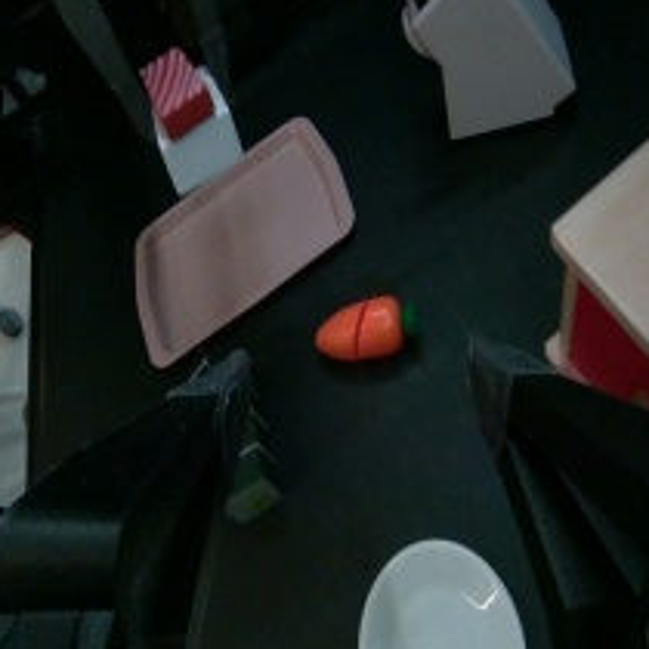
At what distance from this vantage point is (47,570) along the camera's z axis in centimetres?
7.1

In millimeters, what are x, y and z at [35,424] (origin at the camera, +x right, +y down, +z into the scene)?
(-298, 78, 506)

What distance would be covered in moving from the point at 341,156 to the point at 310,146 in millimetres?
33

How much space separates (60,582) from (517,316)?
350 mm

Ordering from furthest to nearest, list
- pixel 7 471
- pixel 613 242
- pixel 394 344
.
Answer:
pixel 7 471 > pixel 394 344 > pixel 613 242

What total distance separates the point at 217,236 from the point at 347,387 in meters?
0.207

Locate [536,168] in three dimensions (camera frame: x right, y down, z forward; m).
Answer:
(0.184, -0.102, 0.414)

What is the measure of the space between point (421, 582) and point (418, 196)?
254 mm

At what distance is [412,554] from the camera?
0.309 m

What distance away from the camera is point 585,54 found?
1.471 feet

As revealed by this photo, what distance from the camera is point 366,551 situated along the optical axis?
1.103ft

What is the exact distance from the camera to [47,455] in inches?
18.98

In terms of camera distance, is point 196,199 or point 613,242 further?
point 196,199

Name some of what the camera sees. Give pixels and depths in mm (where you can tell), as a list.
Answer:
- pink tray [242,227]: 504 mm
- sushi [177,91]

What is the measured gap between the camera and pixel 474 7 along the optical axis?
0.368 m

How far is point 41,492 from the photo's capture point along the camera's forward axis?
0.262 feet

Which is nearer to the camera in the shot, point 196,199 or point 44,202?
point 196,199

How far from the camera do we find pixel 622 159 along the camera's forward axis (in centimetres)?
38.9
